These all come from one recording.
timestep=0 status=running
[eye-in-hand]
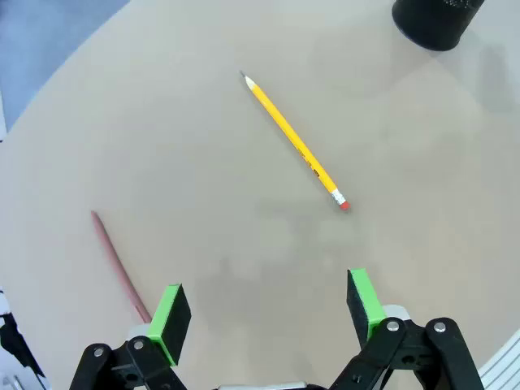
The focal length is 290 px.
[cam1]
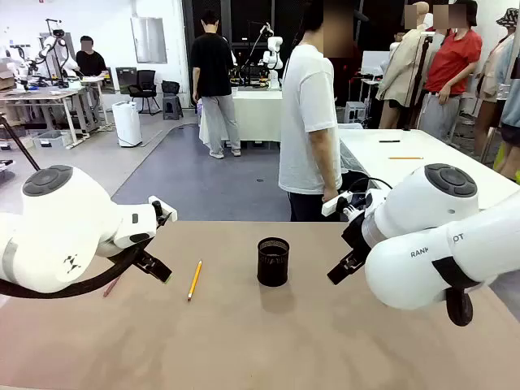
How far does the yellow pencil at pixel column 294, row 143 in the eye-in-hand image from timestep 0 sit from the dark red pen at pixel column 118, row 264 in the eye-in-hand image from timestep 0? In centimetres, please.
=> 21.0 cm
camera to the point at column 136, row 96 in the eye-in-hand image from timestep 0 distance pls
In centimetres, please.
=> 29.0 cm
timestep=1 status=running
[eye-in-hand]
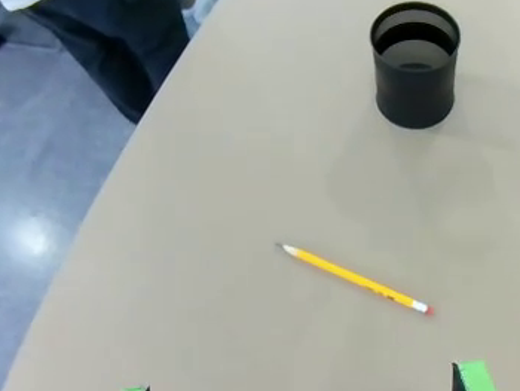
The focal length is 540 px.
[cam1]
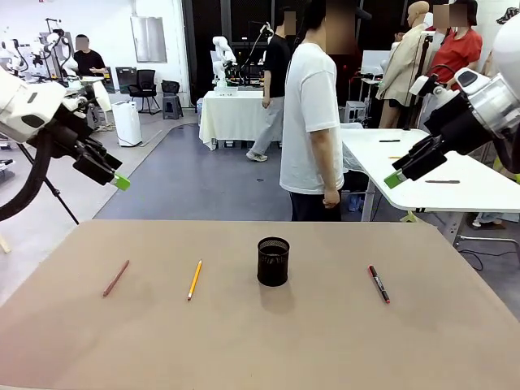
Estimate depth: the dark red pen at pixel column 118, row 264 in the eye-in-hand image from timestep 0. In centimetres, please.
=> 27.3 cm
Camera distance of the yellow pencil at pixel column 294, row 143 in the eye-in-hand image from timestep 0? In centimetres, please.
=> 25.2 cm
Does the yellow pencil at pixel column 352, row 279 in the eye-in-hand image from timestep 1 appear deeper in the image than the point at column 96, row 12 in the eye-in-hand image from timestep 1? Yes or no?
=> no
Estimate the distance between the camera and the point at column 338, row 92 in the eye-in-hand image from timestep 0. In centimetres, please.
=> 25.4 cm
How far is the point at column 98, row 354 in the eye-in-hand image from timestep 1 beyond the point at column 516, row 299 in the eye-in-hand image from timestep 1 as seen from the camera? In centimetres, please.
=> 8.2 cm
